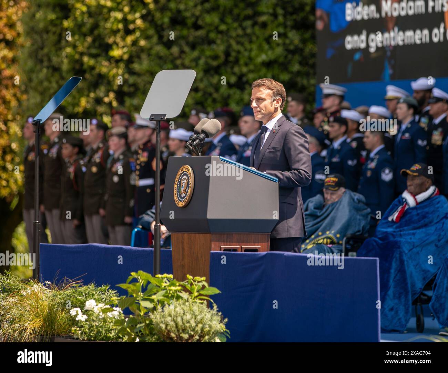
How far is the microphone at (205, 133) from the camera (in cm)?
872.7
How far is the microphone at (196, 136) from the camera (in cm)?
878.9
